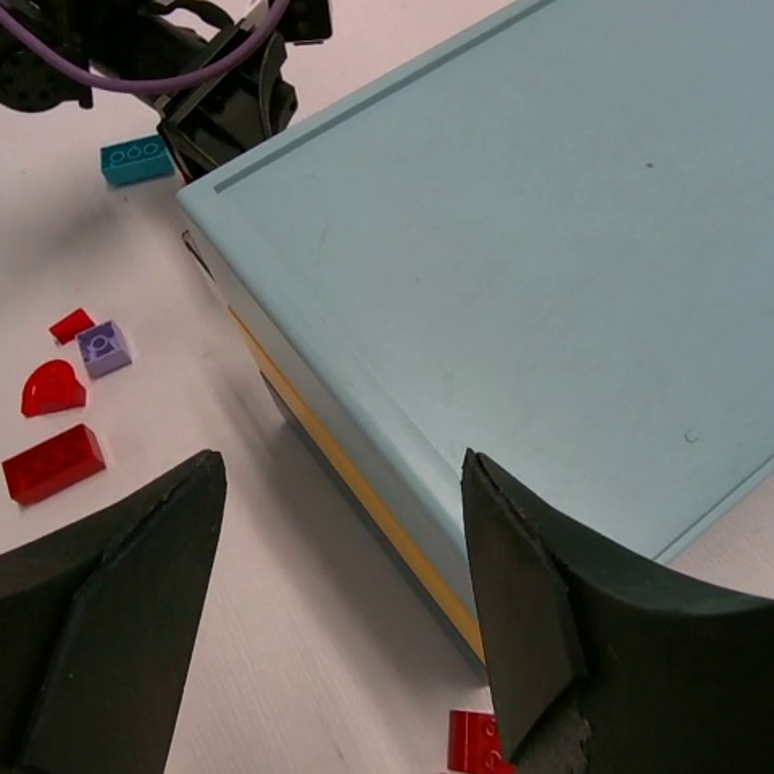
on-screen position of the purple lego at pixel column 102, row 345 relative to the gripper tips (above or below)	Above.
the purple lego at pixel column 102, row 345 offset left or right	Left by 0.21 m.
